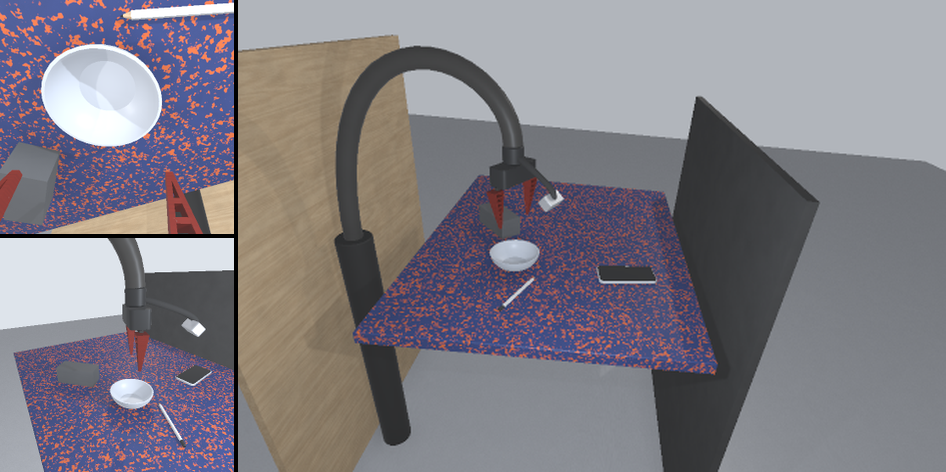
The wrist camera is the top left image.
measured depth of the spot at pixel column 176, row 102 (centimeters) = 25.3
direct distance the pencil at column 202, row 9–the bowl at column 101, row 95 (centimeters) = 14.0
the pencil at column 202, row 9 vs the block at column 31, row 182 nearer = pencil
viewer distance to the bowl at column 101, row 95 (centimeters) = 25.4
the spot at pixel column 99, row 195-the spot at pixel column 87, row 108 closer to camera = spot at pixel column 87, row 108
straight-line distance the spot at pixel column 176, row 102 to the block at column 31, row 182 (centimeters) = 21.8
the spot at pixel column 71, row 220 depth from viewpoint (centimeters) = 46.4
